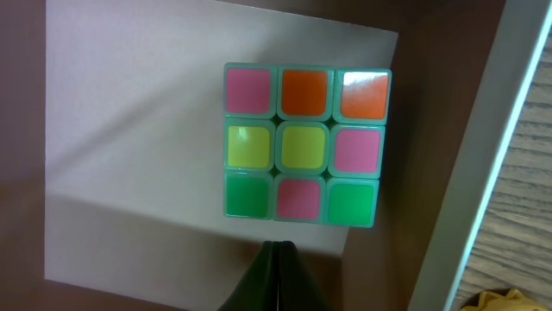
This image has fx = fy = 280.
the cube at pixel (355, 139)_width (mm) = 17
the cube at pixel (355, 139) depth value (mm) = 93
